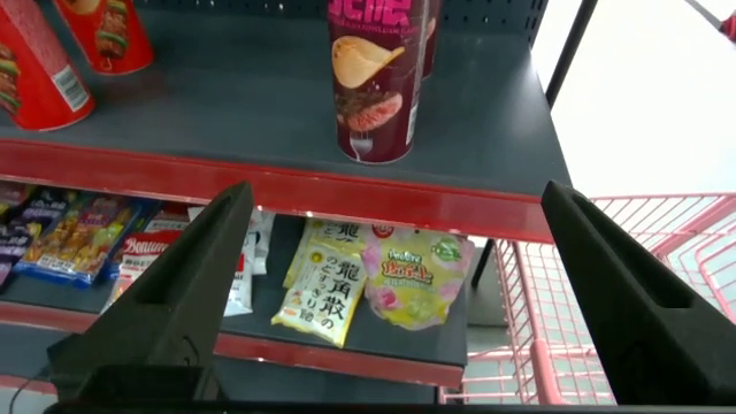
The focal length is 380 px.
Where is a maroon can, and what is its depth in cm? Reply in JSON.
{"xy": [376, 27], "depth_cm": 23.1}
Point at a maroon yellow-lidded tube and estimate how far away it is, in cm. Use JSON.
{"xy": [104, 22], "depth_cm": 37.9}
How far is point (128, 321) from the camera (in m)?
0.074
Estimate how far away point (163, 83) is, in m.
0.409
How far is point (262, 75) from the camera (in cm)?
42.3
